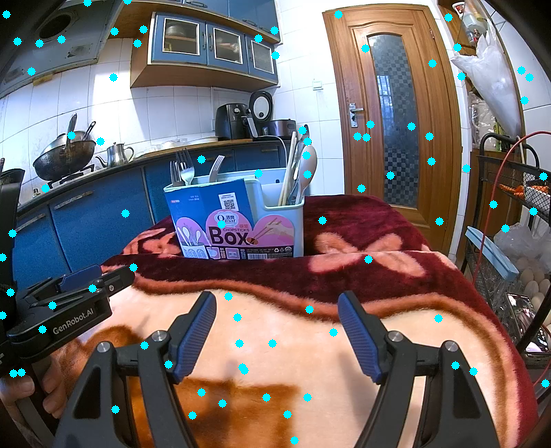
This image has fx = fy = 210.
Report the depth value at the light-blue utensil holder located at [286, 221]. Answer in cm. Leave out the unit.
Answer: 25.5
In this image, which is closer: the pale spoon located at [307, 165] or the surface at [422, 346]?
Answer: surface at [422, 346]
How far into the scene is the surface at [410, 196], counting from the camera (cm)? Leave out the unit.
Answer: 122.4
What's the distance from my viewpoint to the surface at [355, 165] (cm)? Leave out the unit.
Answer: 136.9
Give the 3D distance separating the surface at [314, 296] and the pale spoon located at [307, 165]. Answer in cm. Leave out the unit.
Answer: 15.4
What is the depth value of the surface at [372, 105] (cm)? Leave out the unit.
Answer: 110.9
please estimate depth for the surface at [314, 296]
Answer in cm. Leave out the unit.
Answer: 19.7
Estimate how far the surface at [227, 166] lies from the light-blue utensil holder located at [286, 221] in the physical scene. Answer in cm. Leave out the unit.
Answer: 81.2
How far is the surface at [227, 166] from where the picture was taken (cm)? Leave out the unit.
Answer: 95.6
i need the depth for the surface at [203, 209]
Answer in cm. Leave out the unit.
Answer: 25.1
